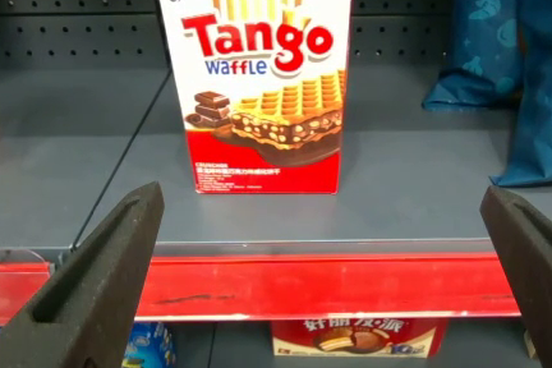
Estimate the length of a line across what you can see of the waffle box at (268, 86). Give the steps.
Actual size ≈ 10.5 cm
Opposite edges: (176, 86), (345, 86)
Apparent size = 345 − 176 = 169 px
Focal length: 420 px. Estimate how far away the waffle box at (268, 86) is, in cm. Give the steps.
Distance from the camera = focal length × actual size ÷ apparent size = 420 × 10.5 ÷ 169 = 26.1 cm
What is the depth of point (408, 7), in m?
0.46
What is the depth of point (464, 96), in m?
0.40
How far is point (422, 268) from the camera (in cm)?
25.8
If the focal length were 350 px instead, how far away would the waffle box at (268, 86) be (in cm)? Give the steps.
Distance from the camera = focal length × actual size ÷ apparent size = 350 × 10.5 ÷ 169 = 21.7 cm
